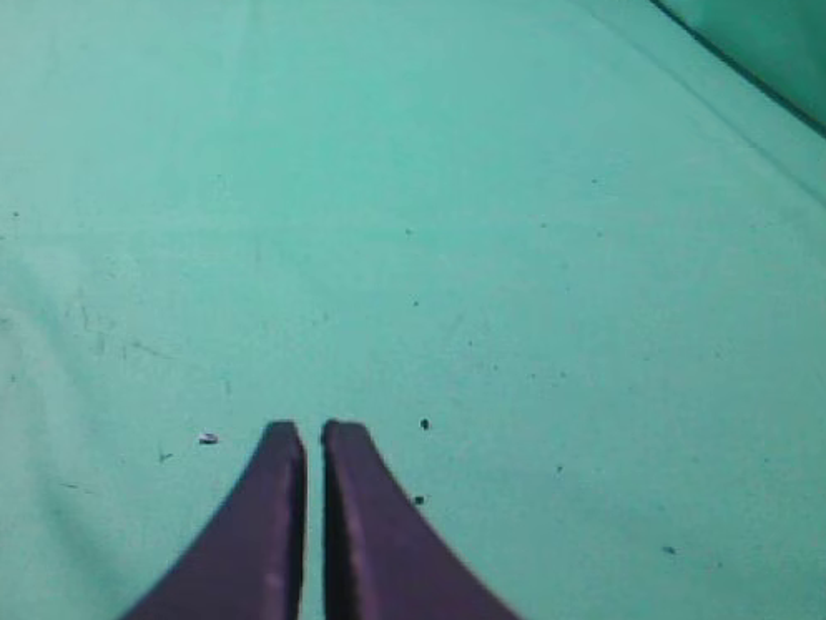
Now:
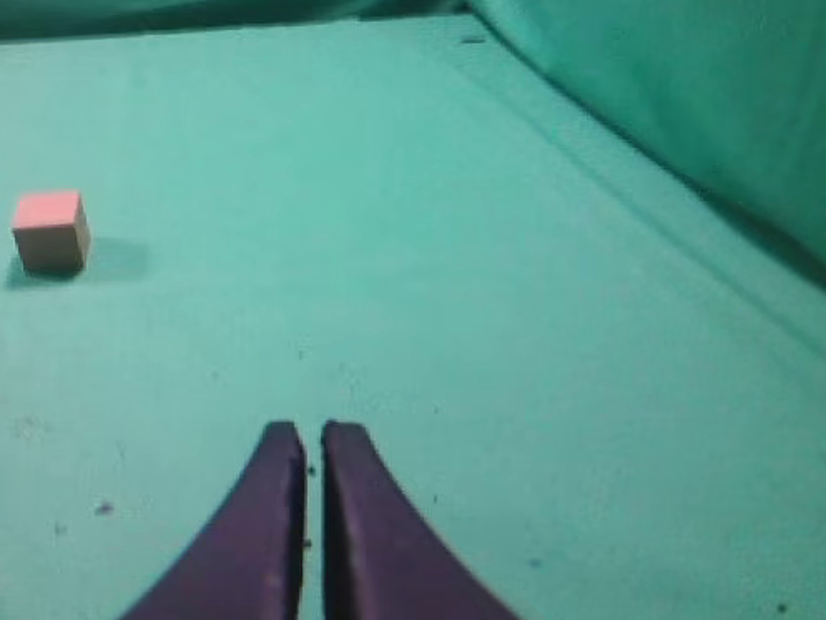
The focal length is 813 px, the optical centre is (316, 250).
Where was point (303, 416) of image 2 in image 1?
[416, 368]
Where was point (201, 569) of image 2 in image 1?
on the gripper
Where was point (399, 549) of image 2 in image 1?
on the gripper
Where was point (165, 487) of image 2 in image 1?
hidden
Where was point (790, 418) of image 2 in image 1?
out of view
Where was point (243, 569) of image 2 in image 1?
on the gripper
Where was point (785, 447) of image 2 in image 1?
out of view
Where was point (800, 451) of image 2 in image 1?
out of view
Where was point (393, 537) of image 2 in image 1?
on the gripper
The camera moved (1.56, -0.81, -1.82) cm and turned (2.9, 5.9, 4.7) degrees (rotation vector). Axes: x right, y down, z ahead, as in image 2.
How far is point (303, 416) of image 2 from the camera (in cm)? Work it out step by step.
Same point in image 1: (416, 368)
Lens distortion: small
Without the rotation = (416, 368) rotated by (-2.9, -5.9, -4.7) degrees = (343, 404)
Parallax in x = 343 - 303 = 40 px
Pixels from centre = 343 - 316 = 27 px
Depth = (focal length * move right - pixels from centre * move ahead) / parallax = (813 * 1.56 - 27 * (-1.82)) / 40 = (1268.28 - (-49.14)) / 40 = 1317.42 / 40 = 32.9 cm
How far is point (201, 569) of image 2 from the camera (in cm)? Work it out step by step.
Same point in image 1: it moves with the camera, so can't triangulate
Depth by eye ~ 7.8 cm
